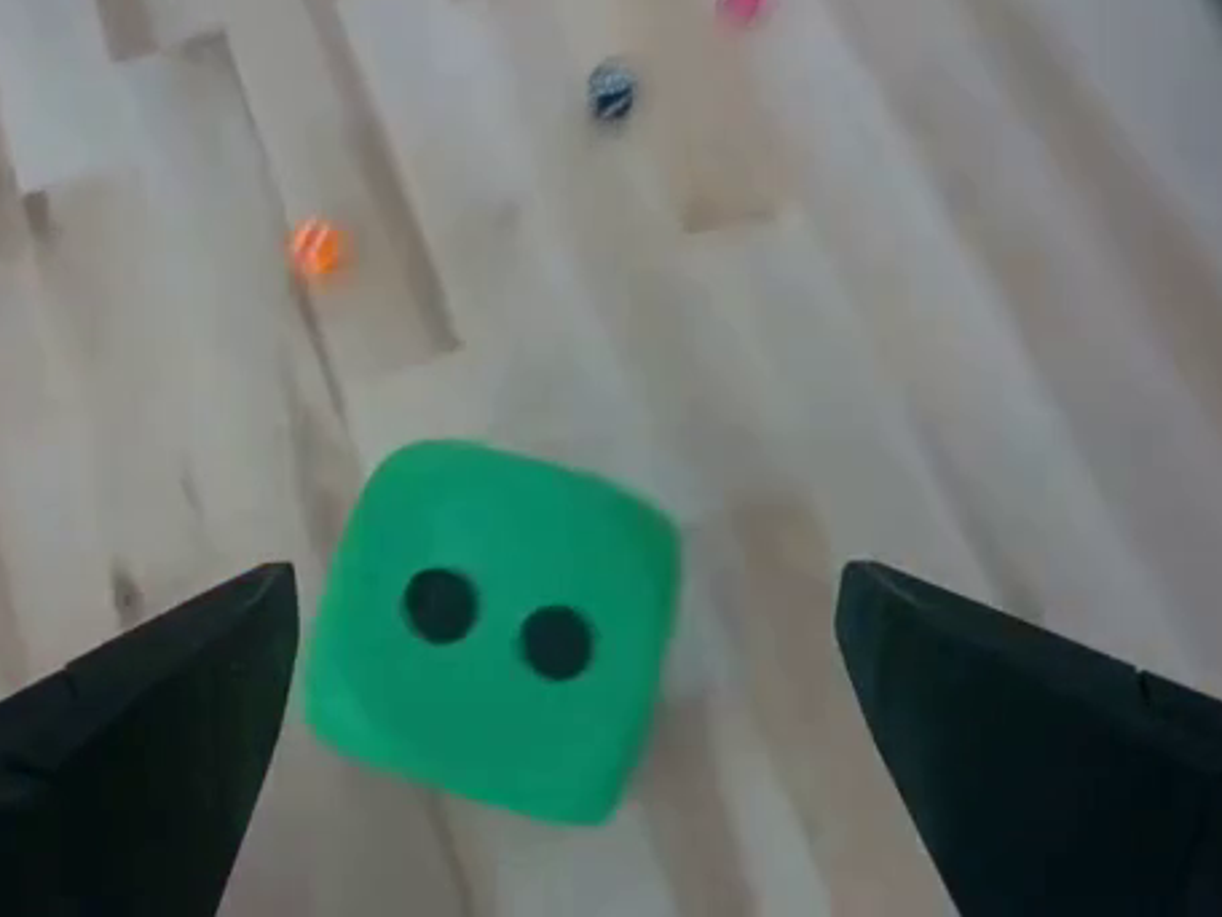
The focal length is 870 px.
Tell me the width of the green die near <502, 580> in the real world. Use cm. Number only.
7.6

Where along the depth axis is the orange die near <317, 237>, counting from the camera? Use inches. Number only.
11.8

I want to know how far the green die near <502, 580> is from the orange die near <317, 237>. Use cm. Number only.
15.9

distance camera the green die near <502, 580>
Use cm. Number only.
19.5

